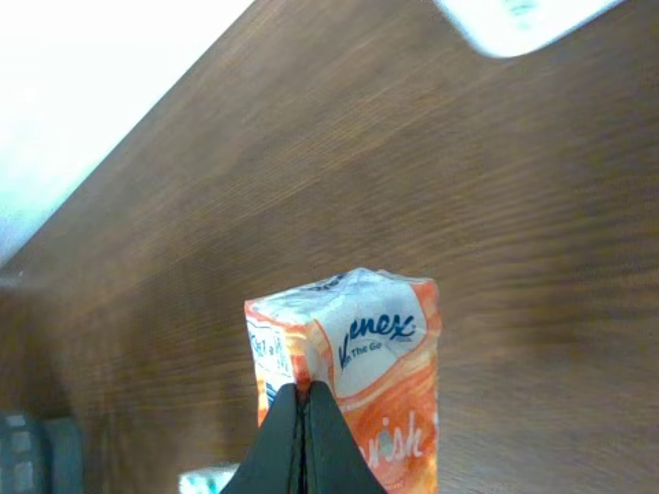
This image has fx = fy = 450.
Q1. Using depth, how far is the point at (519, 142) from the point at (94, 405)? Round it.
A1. 42 cm

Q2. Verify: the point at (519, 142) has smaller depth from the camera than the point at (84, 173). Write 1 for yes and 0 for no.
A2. 1

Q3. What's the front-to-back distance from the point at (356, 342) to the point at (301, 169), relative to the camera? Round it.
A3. 15 cm

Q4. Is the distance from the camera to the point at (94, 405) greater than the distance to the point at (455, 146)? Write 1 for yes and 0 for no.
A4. 1

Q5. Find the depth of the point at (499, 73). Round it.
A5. 18 cm

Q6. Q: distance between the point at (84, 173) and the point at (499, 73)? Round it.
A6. 44 cm

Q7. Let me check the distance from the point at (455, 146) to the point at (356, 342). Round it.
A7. 12 cm

